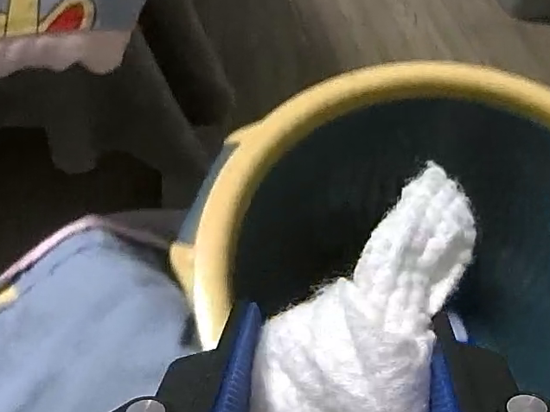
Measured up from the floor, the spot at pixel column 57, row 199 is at 0 centimetres.
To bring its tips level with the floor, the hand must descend 35 centimetres.
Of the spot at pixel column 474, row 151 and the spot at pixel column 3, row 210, the spot at pixel column 3, row 210 is lower.
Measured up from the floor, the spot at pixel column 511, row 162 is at 22 centimetres.
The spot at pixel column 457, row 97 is 25 centimetres above the floor.
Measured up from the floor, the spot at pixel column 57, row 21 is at 34 centimetres.
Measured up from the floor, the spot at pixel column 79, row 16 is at 34 centimetres.
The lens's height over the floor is 48 centimetres.
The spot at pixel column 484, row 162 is 21 centimetres above the floor.
